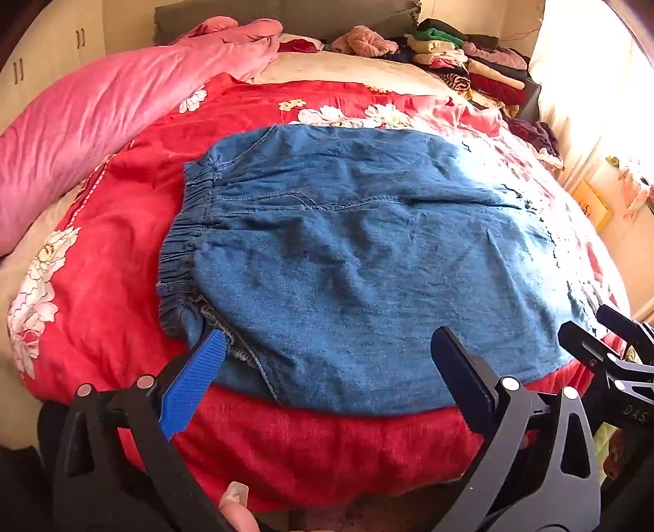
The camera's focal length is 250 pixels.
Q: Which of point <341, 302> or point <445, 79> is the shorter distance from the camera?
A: point <341, 302>
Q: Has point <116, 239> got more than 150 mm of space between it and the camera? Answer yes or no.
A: yes
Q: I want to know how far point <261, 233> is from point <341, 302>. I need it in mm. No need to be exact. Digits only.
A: 81
